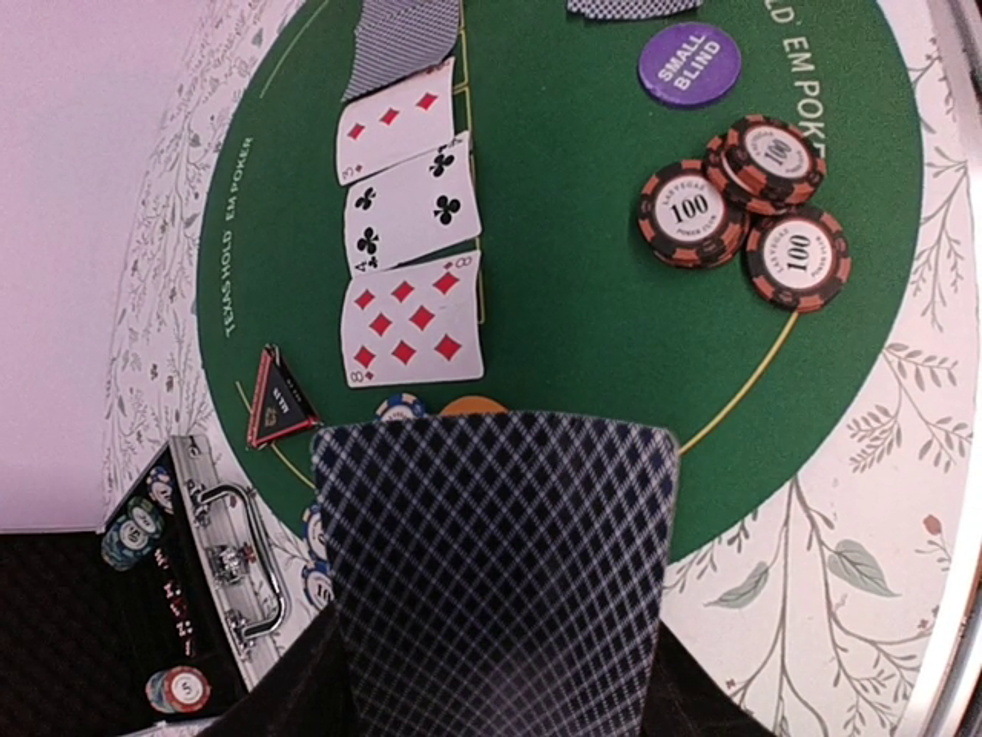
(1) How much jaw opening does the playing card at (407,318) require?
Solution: roughly 0.058 metres
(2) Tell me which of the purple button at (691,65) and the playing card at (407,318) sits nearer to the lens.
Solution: the purple button
